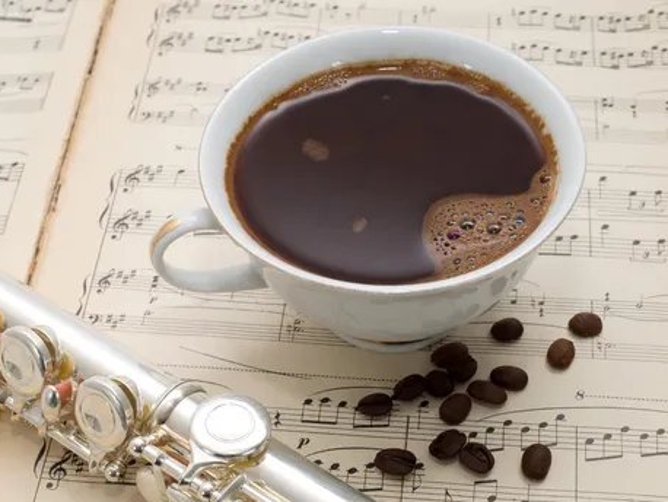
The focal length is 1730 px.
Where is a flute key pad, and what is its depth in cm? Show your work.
Location: (231, 428)
Opposite edges: (191, 426), (269, 428)
Apparent size = sqrt((269 - 191)^2 + (428 - 426)^2) = 78 px
Physical size: about 1.7 cm
Distance = focal length * physical size / apparent size = 1730 * 1.7 / 78 = 37.7 cm
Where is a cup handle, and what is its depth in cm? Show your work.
Location: (199, 276)
Opposite edges: (156, 232), (253, 289)
Apparent size = sqrt((253 - 156)^2 + (289 - 232)^2) = 113 px
Physical size: about 2.7 cm
Distance = focal length * physical size / apparent size = 1730 * 2.7 / 113 = 41.3 cm
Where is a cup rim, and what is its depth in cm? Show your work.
Location: (423, 285)
Opposite edges: (199, 174), (584, 171)
Apparent size = sqrt((584 - 199)^2 + (174 - 171)^2) = 385 px
Physical size: about 8.8 cm
Distance = focal length * physical size / apparent size = 1730 * 8.8 / 385 = 39.5 cm
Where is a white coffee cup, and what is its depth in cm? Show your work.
Location: (372, 301)
Opposite edges: (153, 266), (582, 132)
Apparent size = sqrt((582 - 153)^2 + (266 - 132)^2) = 449 px
Physical size: about 10.7 cm
Distance = focal length * physical size / apparent size = 1730 * 10.7 / 449 = 41.2 cm
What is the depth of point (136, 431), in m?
0.409
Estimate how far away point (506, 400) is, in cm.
42.4
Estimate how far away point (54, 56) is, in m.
0.534
